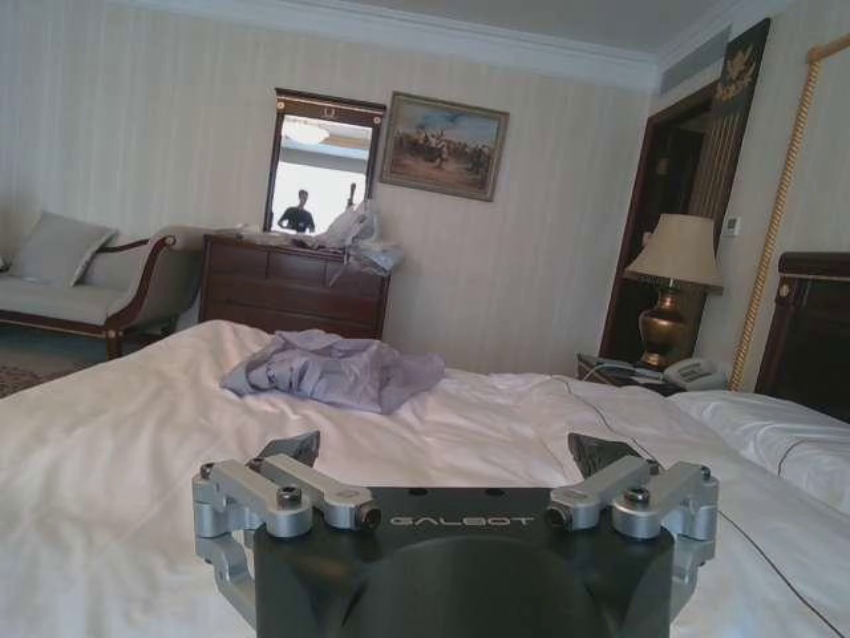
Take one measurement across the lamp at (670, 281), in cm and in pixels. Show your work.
Physical size ≈ 56.6 cm
Edge pixels: (640, 328), (711, 221)
Size in the image = √((711 - 640)² + (328 - 221)²) = 128 px
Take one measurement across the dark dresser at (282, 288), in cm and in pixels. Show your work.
Physical size ≈ 113.7 cm
Edge pixels: (203, 277), (386, 303)
Size in the image = √((386 - 203)² + (303 - 277)²) = 185 px
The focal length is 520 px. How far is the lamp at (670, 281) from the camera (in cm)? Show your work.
Distance from the camera = focal length · physical size / size in the image = 520 · 56.6 / 128 = 229.9 cm
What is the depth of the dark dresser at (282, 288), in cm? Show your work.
Distance from the camera = focal length · physical size / size in the image = 520 · 113.7 / 185 = 319.6 cm
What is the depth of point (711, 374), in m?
2.10
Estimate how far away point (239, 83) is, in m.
3.49
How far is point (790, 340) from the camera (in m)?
1.85
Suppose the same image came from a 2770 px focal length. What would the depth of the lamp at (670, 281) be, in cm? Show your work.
Distance from the camera = focal length · physical size / size in the image = 2770 · 56.6 / 128 = 1224.9 cm
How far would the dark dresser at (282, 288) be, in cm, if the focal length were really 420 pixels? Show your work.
Distance from the camera = focal length · physical size / size in the image = 420 · 113.7 / 185 = 258.1 cm
